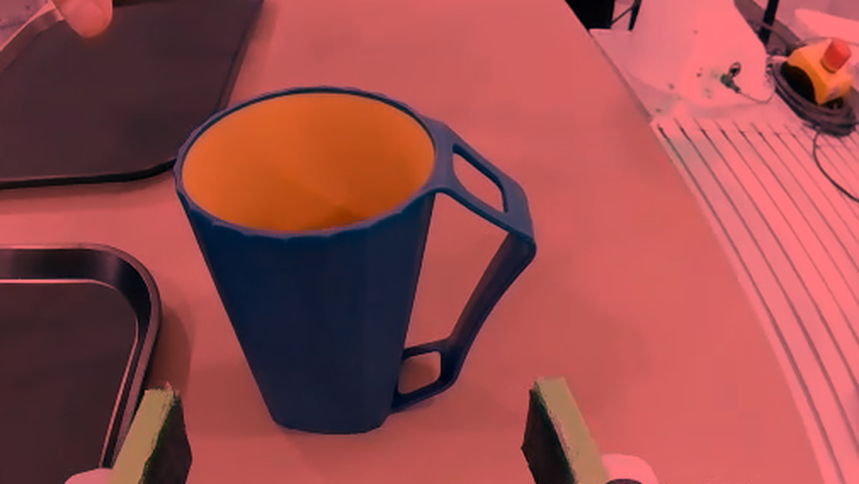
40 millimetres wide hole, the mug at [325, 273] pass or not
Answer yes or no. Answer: no
